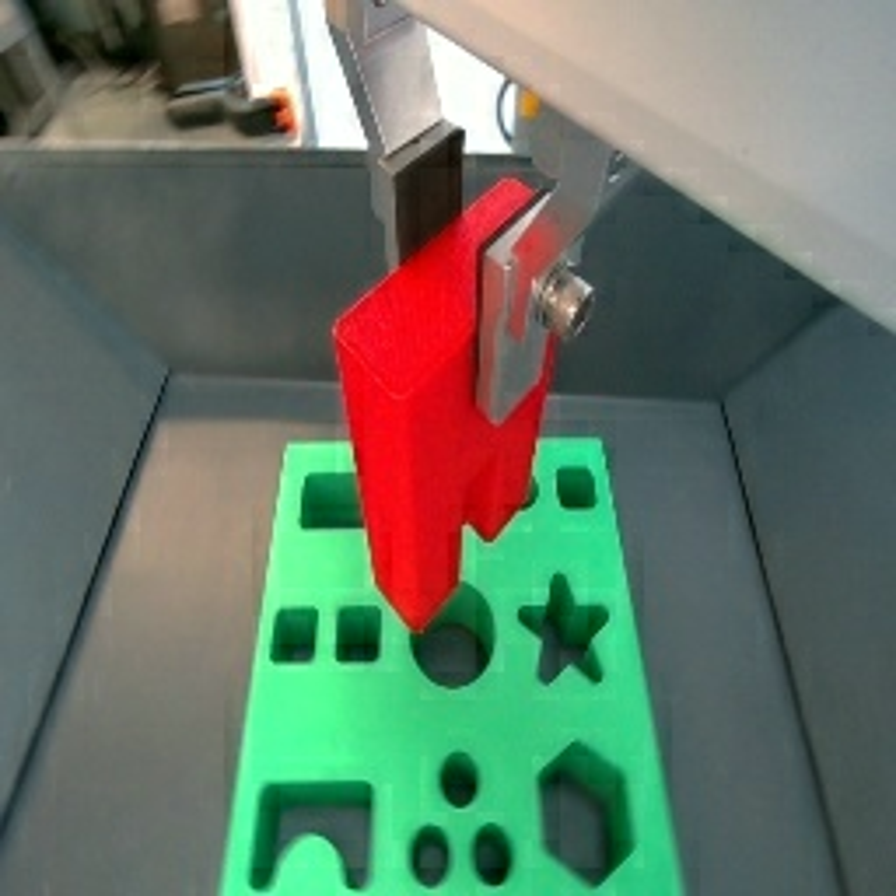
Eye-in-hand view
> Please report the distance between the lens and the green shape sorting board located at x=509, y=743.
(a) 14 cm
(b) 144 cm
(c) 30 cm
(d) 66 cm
c
